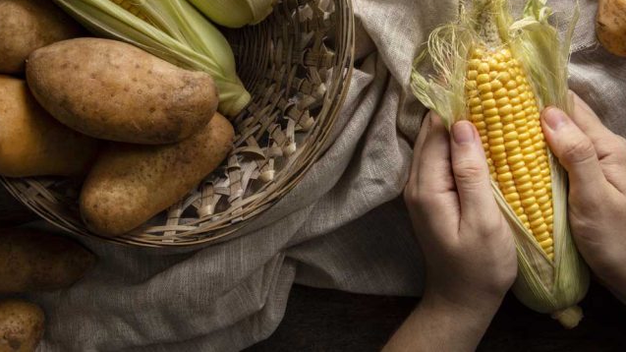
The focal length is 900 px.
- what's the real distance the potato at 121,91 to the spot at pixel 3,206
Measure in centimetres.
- 20.6 cm.
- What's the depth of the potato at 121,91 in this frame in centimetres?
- 63.1 cm.
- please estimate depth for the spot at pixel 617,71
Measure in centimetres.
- 76.7 cm.
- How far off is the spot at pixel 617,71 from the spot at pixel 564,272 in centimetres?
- 18.3 cm.
